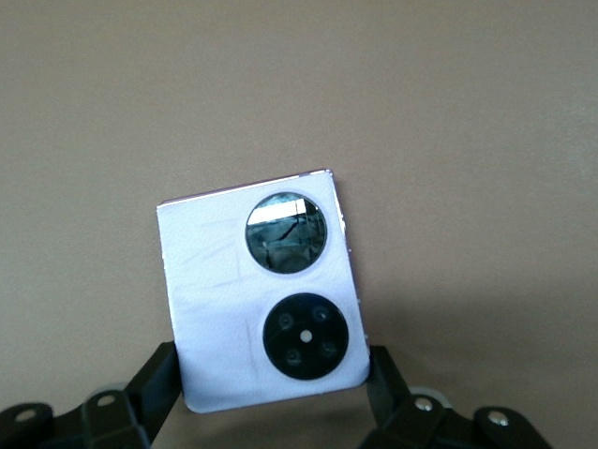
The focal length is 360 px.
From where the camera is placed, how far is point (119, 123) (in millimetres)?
175

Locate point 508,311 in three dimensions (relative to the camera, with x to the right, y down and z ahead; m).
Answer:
(0.085, 0.036, 0.146)

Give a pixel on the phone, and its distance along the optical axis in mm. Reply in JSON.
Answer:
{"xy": [225, 309], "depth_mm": 140}

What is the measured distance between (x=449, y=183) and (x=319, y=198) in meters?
0.059

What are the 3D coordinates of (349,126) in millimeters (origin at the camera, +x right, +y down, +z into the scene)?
(23, -44, 163)

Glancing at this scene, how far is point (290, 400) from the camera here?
0.490 feet

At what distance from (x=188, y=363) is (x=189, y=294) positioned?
26 mm

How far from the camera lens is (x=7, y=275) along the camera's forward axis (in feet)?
0.557

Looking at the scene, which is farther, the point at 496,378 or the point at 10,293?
the point at 10,293

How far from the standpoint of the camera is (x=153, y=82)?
0.176 metres

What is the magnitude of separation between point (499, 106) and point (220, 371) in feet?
0.529

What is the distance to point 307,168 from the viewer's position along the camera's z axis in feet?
0.533

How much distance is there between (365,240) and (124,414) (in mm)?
106

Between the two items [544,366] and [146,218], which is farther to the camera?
[146,218]

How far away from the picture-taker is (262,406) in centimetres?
15.0

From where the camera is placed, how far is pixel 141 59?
17.9 centimetres

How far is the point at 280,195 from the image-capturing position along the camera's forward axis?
5.61 inches
